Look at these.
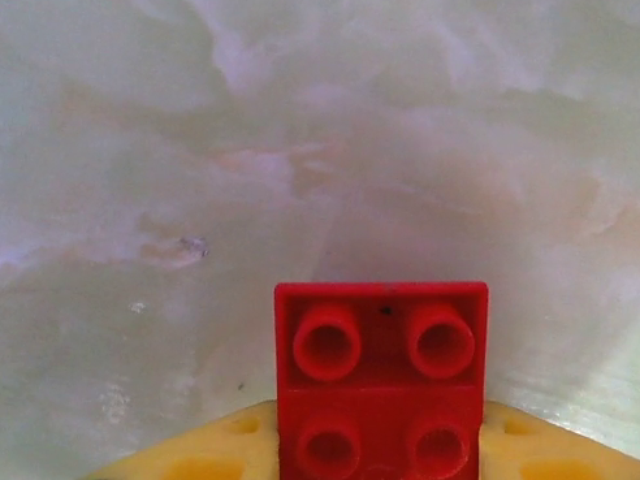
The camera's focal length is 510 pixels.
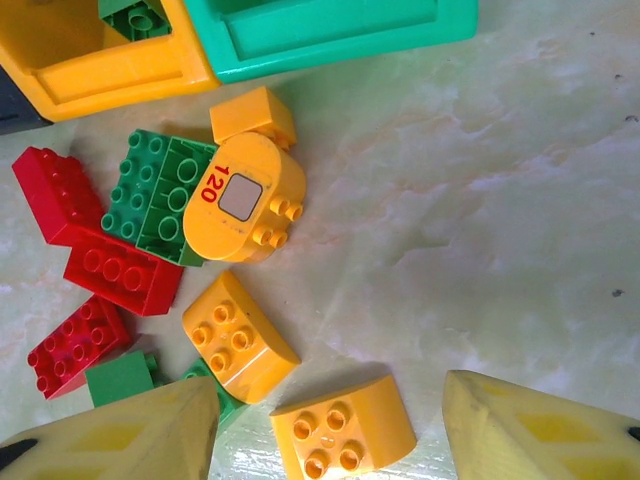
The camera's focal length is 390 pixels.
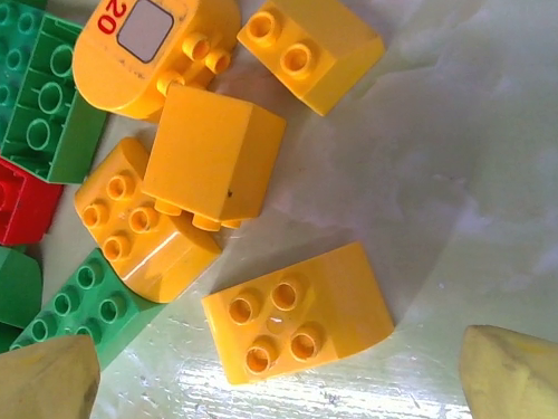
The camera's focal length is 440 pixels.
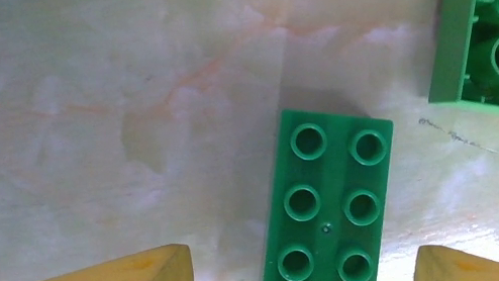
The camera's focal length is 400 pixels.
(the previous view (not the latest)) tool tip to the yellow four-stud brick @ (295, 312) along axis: 3.8 cm.
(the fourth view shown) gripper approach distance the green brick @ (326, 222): 1.2 cm.
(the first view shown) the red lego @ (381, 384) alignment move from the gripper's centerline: Right by 0.1 cm, up by 1.6 cm.
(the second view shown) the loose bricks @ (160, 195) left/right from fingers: Left by 9.0 cm.
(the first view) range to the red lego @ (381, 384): 7.7 cm.
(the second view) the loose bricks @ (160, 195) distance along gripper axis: 13.3 cm.
